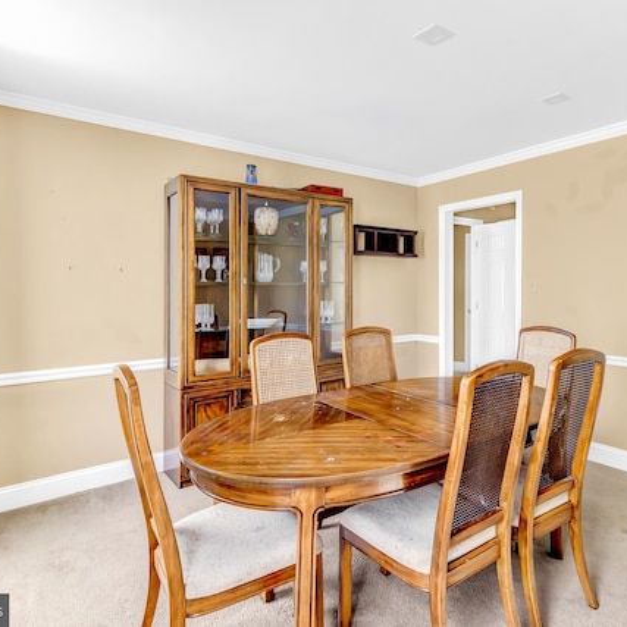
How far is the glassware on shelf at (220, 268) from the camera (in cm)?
321.7
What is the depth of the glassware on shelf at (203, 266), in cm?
314.8
